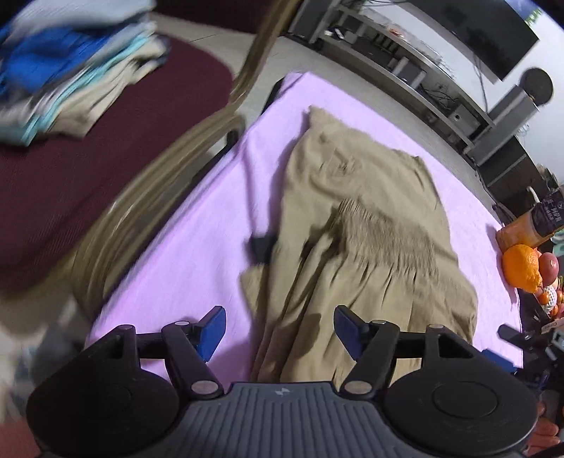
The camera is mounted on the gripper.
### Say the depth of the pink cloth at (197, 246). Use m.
Looks like 0.201 m.

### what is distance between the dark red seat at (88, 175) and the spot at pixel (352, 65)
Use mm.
That's roughly 2309 mm.

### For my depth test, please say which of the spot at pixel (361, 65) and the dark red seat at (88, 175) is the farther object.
The spot at pixel (361, 65) is farther.

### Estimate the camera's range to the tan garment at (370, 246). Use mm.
Estimated at 239 mm.

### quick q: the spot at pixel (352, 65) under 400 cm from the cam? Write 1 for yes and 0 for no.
1

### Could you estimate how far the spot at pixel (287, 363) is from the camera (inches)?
Depth: 6.9 in.

